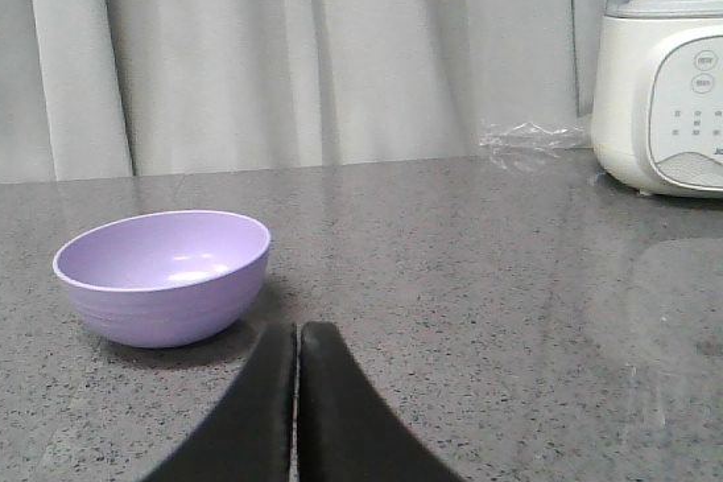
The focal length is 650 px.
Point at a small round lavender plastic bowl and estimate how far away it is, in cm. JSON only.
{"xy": [176, 251], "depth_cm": 47.0}
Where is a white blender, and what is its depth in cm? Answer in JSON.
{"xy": [657, 119], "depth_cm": 56.7}
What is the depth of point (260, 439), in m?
0.08
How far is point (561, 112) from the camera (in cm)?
82.0
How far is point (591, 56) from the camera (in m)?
0.80
